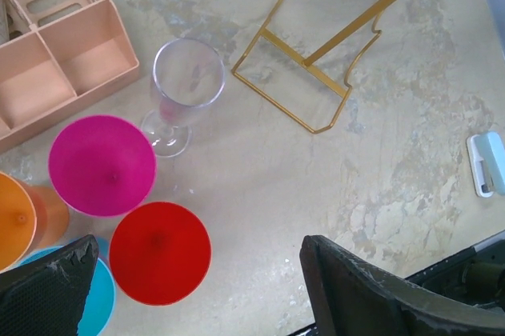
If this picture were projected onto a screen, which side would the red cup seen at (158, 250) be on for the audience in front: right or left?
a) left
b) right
a)
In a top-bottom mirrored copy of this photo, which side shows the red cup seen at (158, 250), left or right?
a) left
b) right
a)
